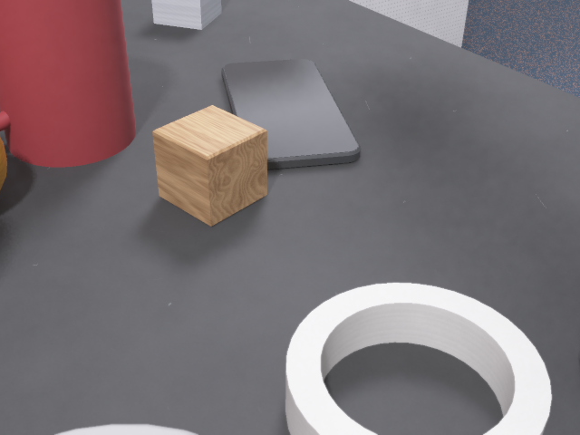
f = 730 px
Input: How far is the mug @ (49, 76) from me, looking through this camera?
Output: Around 420 mm
Input: For this image, determine the depth of the phone @ (291, 112).
Output: Around 502 mm
Input: How far does the mug @ (49, 76) sit from the phone @ (291, 112)?
Output: Around 162 mm
Input: How long would a straight line from the block @ (211, 163) to the point at (115, 367) be?
Output: Around 119 mm
Input: Tell me the distance from the camera to the point at (74, 147).
Output: Around 448 mm
Input: How far would I have to move to get from the point at (507, 421) to the point at (74, 147) in a straight line?
Output: Around 303 mm
Input: Compared with the block @ (211, 163), is the point at (285, 101) farther from the camera? Write 1 for yes and 0 for no.
Output: 1
Input: What's the distance from my viewpoint to the point at (115, 367)?
Output: Around 317 mm
